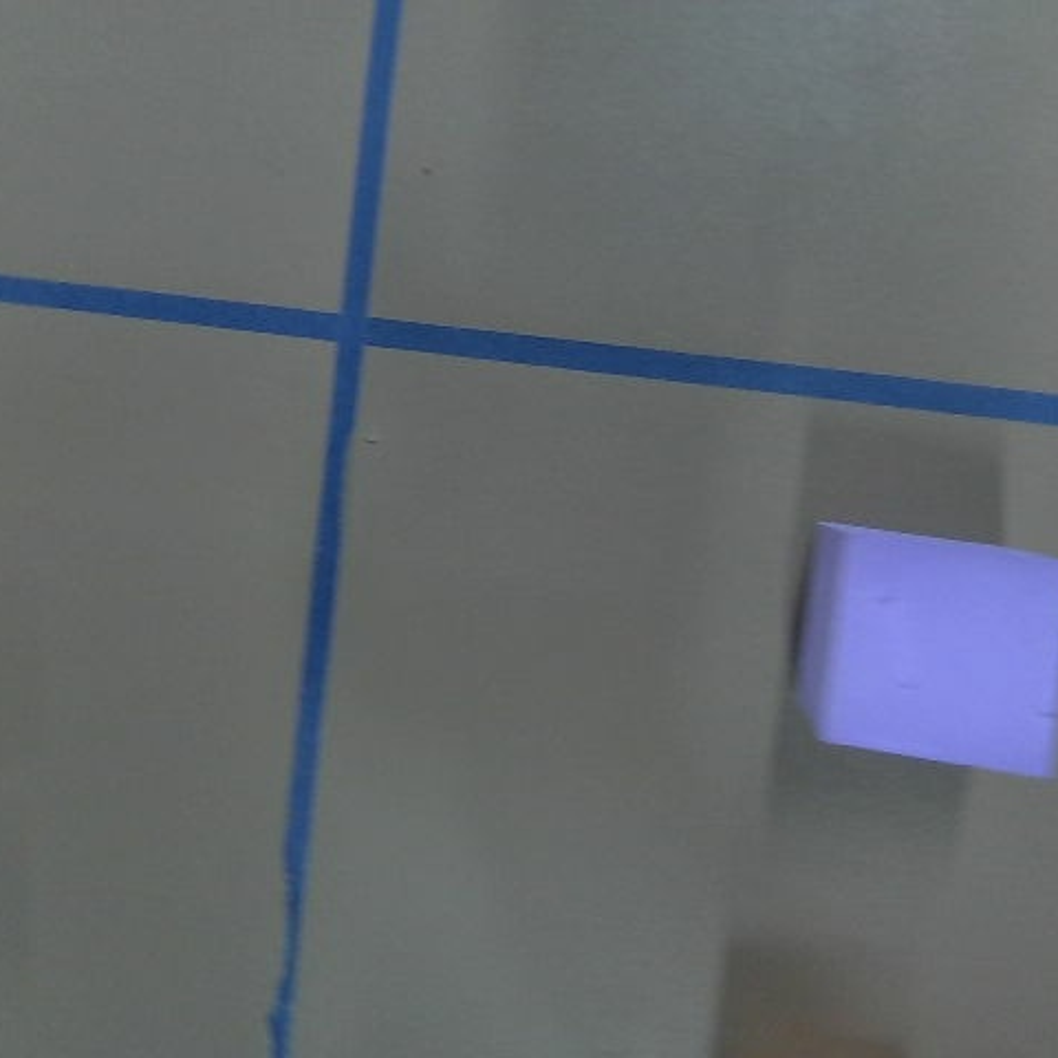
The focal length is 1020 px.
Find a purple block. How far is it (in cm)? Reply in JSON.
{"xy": [937, 640], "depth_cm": 28.0}
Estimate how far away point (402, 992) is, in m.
0.374
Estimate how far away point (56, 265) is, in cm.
38.1
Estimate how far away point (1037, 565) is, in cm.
27.5
